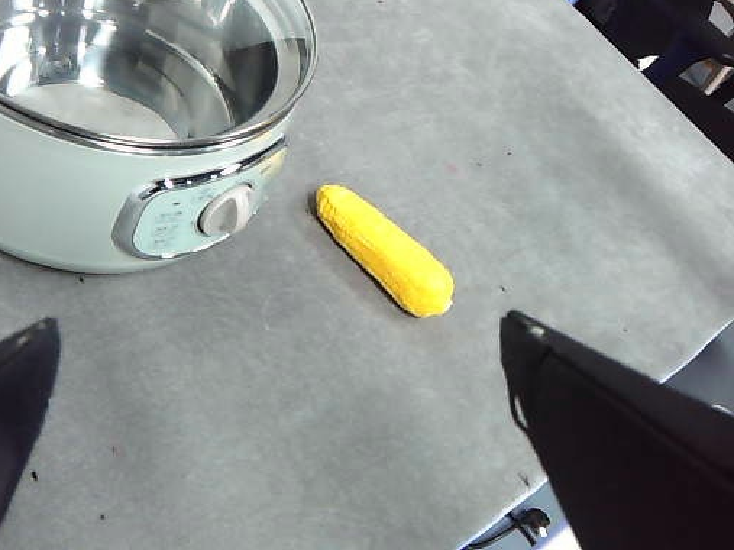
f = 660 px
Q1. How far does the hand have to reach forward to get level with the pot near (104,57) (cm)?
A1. 39.8 centimetres.

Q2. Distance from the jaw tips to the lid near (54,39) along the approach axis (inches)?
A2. 14.8 inches.

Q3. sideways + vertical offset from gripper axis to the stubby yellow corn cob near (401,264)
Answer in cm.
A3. Right: 9.0 centimetres, down: 14.3 centimetres.

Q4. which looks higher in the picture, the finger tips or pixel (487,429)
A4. The finger tips.

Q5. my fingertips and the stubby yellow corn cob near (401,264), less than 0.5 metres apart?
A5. Yep.

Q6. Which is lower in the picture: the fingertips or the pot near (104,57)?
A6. The fingertips.

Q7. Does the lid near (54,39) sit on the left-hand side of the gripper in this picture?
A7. Yep.

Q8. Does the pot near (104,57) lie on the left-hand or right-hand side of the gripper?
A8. Left.

